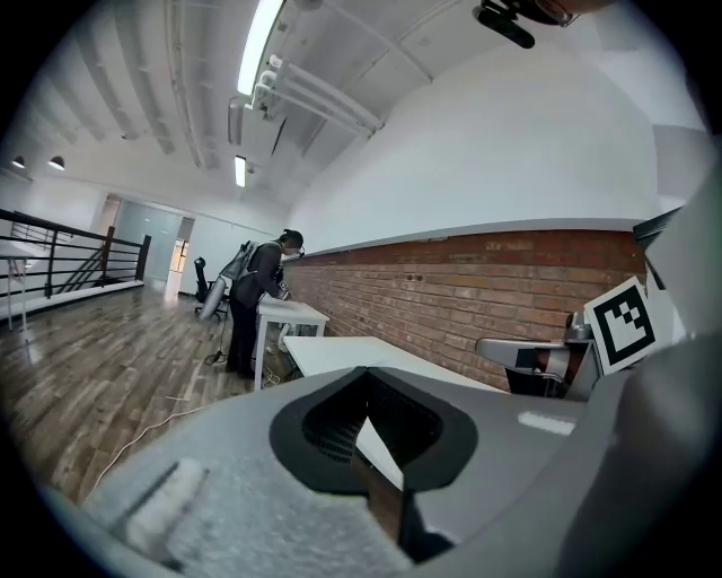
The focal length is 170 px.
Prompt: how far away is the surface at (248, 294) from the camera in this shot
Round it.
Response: 1.2m

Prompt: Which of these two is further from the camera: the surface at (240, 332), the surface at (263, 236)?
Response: the surface at (263, 236)

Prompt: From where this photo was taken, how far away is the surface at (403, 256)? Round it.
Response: 1.1m

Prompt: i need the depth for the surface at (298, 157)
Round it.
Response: 2.5m

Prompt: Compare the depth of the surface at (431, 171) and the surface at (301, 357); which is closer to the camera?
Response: the surface at (301, 357)

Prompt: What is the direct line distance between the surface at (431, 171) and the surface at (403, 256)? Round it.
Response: 0.5m

